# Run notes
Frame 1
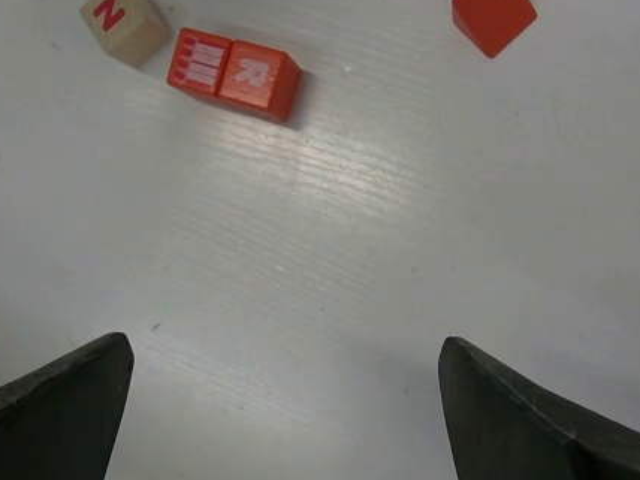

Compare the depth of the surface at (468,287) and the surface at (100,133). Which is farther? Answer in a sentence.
That's the surface at (100,133).
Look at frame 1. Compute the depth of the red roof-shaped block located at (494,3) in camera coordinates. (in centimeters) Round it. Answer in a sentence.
The depth is 28 cm.
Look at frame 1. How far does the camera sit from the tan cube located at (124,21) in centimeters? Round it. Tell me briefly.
Depth: 31 cm.
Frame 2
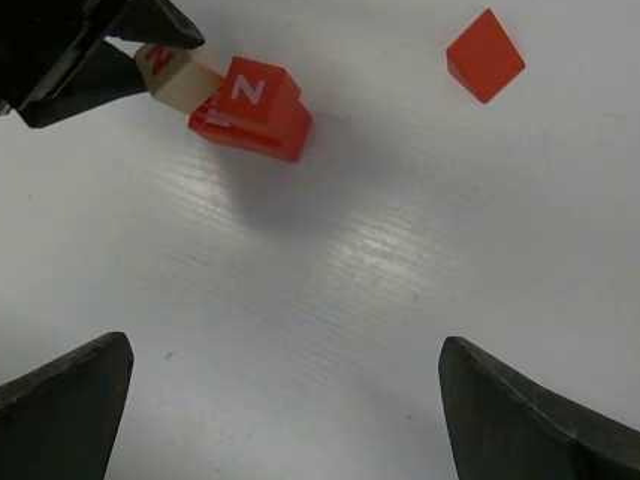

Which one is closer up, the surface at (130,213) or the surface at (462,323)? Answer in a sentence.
The closer one is the surface at (462,323).
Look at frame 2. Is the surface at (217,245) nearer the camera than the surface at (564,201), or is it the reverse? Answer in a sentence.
The surface at (564,201) is nearer.
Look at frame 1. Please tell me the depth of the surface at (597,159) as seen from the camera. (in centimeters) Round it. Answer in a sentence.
It's 28 cm away.
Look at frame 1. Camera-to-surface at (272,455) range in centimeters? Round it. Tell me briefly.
Roughly 32 cm.
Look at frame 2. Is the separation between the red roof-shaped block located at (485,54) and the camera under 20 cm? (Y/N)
N.
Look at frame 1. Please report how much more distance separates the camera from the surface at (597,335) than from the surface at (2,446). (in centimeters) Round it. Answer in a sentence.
The surface at (597,335) is 20 cm farther back.
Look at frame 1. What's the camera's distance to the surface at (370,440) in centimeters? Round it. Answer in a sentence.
The surface at (370,440) sits about 31 cm away.
